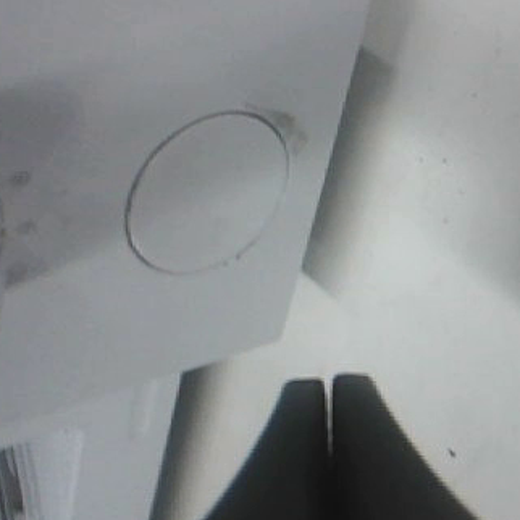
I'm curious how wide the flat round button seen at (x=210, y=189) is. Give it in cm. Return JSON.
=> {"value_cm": 3.2}
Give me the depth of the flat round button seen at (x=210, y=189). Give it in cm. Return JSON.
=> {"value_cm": 14.1}
